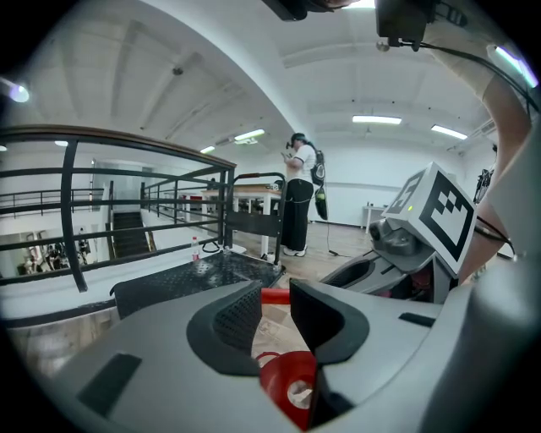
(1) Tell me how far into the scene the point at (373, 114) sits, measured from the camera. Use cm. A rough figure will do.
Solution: That's 236 cm.
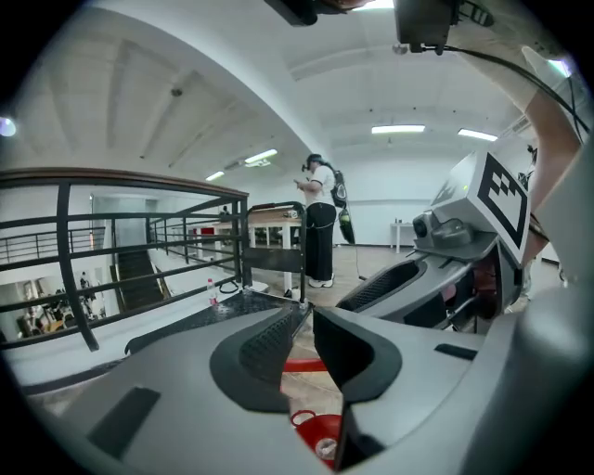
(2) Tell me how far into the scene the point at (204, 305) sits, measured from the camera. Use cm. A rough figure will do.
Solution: That's 83 cm.
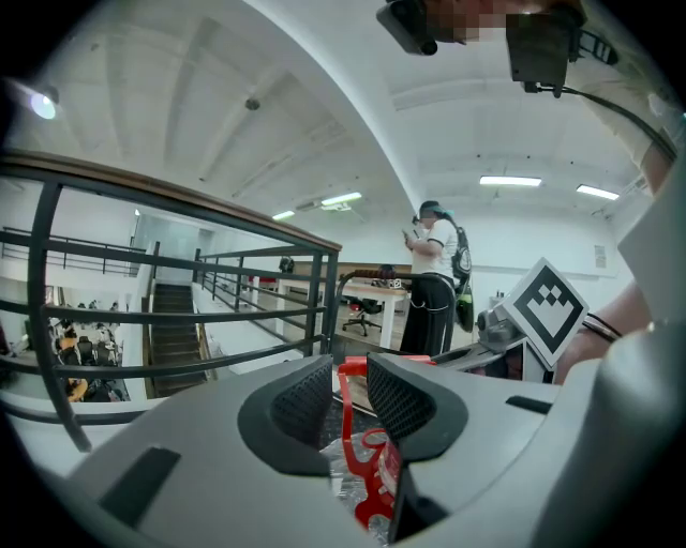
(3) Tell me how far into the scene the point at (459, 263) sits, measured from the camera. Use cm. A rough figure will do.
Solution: That's 107 cm.
